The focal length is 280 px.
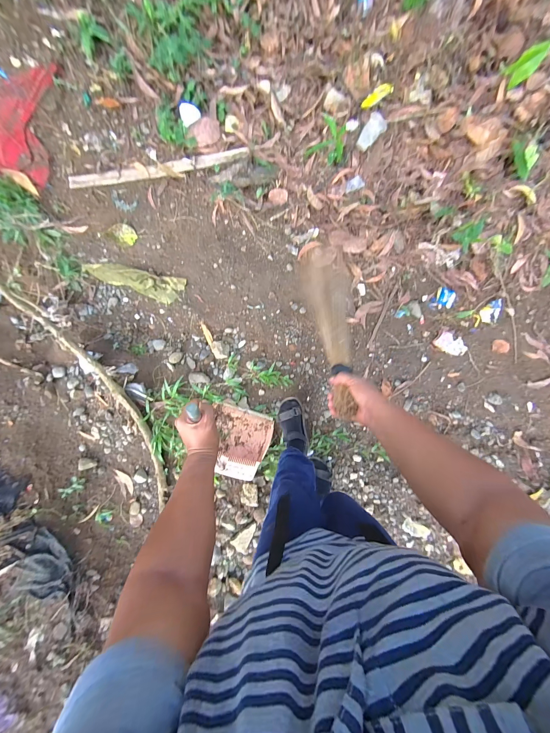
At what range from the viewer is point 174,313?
122.6 cm

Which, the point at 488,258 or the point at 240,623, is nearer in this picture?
the point at 240,623

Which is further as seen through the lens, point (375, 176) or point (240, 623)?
point (375, 176)

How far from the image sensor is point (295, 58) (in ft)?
3.769

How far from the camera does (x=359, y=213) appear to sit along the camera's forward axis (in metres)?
1.142

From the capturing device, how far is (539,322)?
1140mm

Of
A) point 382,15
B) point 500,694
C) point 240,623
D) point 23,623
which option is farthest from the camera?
point 382,15

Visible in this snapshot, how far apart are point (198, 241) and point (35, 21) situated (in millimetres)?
854

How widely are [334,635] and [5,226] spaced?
163.6 centimetres

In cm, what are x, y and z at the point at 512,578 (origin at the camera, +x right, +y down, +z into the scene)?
(16.6, 14.8, 19.6)

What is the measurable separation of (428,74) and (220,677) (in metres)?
1.757

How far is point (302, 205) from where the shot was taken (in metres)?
1.145

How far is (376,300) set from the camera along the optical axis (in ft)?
3.824

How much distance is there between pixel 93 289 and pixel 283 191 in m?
0.925

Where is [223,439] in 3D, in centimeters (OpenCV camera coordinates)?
(-21.0, 29.7, 113.8)

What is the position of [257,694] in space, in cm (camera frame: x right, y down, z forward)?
(-1.0, 19.0, 16.2)

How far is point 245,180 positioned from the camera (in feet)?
3.621

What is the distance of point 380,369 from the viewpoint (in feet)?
3.867

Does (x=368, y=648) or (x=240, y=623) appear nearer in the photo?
(x=368, y=648)

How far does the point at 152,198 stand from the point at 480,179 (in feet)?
4.351

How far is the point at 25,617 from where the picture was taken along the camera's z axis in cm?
103.1

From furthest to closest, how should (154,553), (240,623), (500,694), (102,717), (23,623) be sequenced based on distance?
(23,623) → (154,553) → (240,623) → (102,717) → (500,694)

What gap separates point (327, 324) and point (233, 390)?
64.4cm
